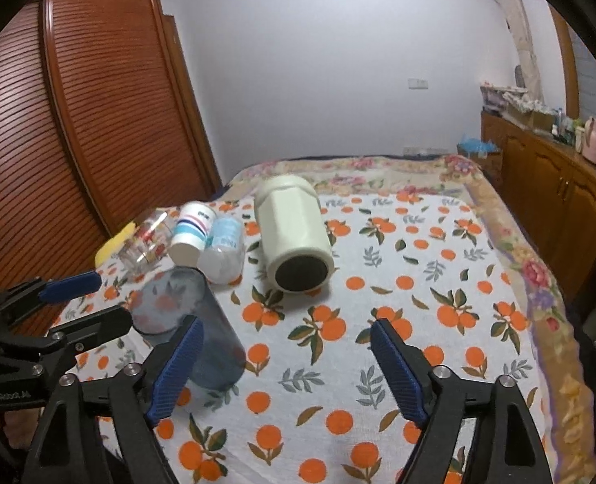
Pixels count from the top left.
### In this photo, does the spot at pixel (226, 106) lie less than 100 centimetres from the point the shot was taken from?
No.

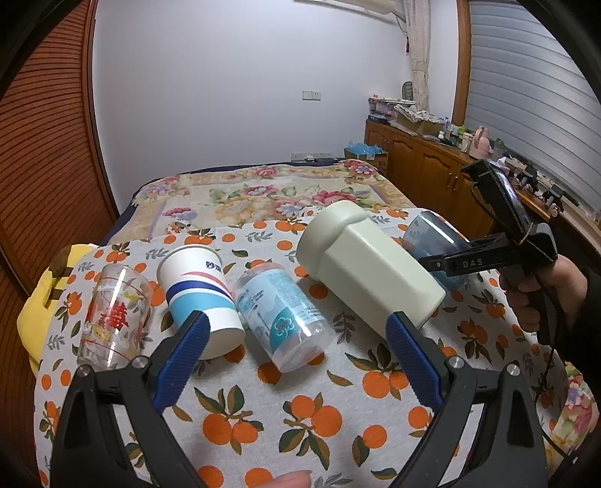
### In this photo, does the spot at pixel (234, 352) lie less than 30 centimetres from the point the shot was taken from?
Yes.

